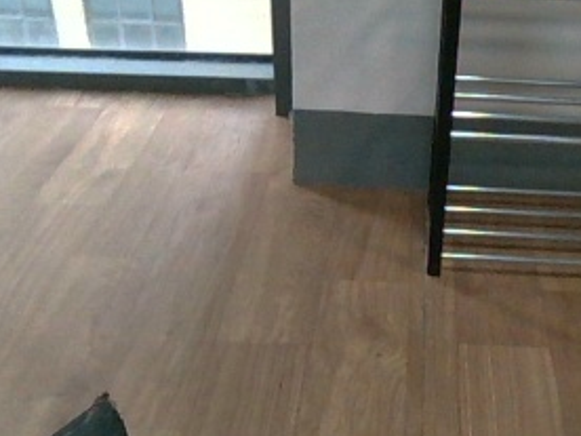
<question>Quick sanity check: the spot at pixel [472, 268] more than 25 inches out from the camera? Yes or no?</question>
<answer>yes</answer>
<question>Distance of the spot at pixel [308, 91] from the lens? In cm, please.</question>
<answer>It's 112.1 centimeters away.</answer>
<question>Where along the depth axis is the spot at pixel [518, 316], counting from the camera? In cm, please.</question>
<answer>I'd say 92.1 centimeters.</answer>
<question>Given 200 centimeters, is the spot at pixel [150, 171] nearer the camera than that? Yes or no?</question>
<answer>yes</answer>
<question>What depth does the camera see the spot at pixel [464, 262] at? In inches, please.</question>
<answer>It's about 40.3 inches away.</answer>
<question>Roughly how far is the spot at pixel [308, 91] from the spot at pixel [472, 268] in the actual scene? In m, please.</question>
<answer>Close to 0.321 meters.</answer>
